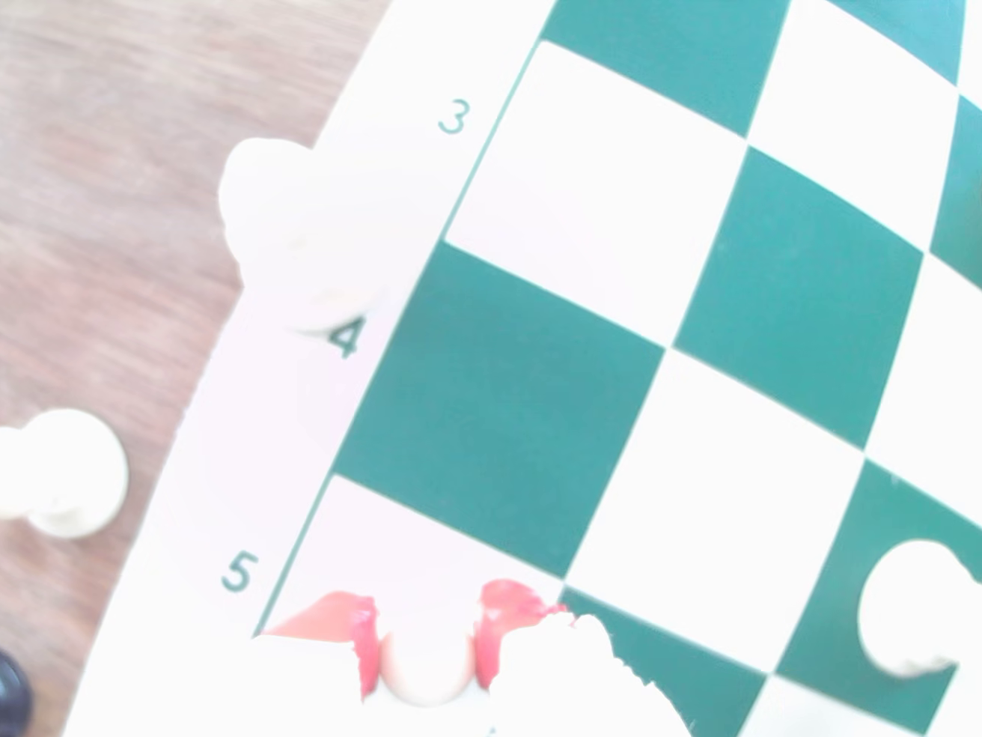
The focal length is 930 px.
Query: Before I do anything, I need to know how wide the green square at (511,383) is. Give it in mm. Answer in JSON.
Result: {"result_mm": 36}
Query: what is distance of the green square at (511,383) to the camera
Give it in mm. Answer in JSON.
Result: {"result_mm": 129}
